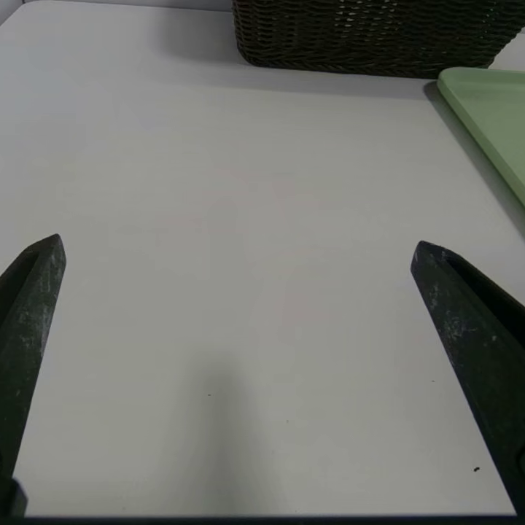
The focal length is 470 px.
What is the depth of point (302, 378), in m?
0.203
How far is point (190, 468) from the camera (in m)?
0.174
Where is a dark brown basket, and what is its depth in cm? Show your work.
Position in the image: (372, 37)
Opposite edges: (236, 39), (511, 39)
Size in pixels = 511 - 236 = 275 px
Real size: about 24.0 cm
Distance from the camera = focal length * real size / size in pixels = 470 * 24.0 / 275 = 41.0 cm
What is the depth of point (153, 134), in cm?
34.3
